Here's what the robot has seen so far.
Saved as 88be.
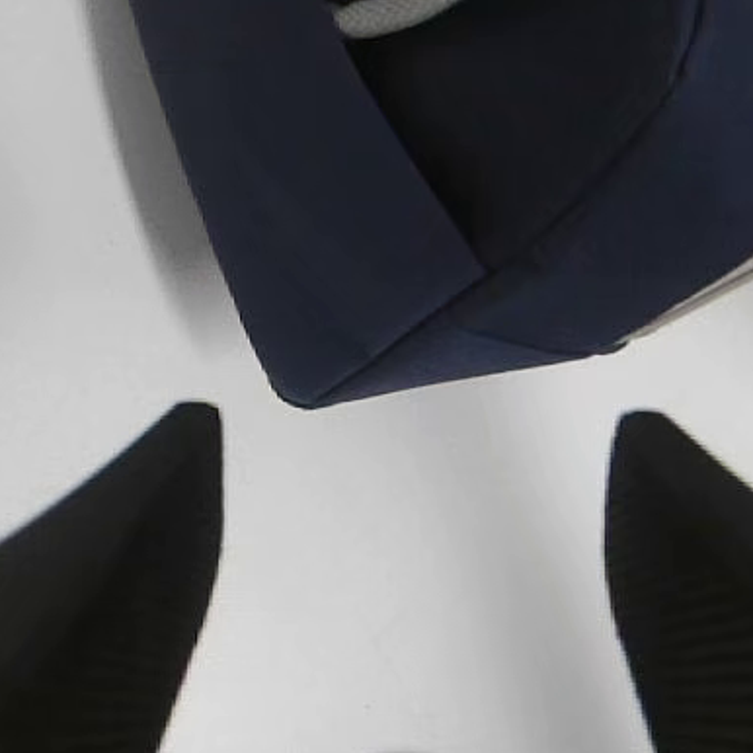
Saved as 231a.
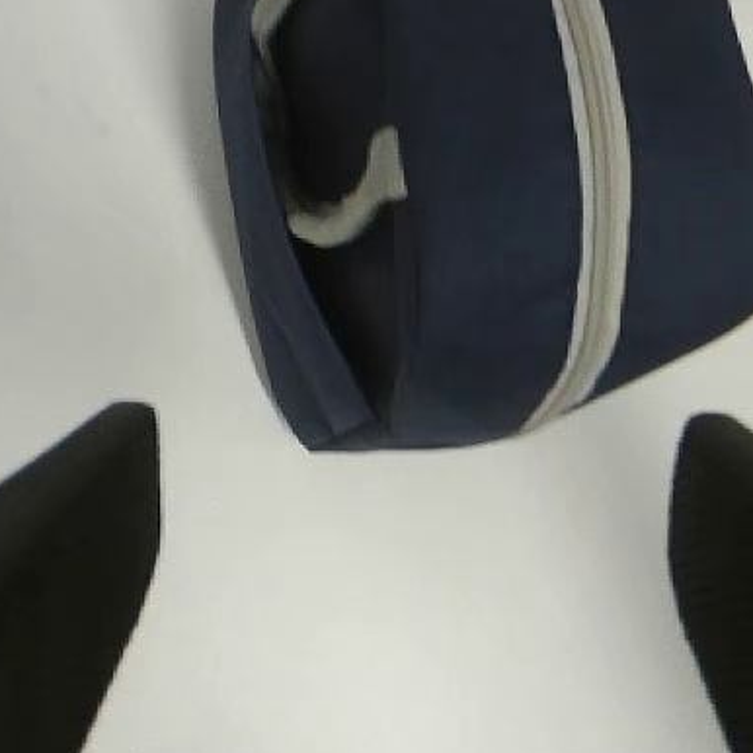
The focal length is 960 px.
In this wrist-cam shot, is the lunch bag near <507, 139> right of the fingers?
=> yes
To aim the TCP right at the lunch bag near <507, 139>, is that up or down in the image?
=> up
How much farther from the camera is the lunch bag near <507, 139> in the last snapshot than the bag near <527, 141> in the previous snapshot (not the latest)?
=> 5.1 centimetres
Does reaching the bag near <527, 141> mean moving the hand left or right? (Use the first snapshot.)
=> right
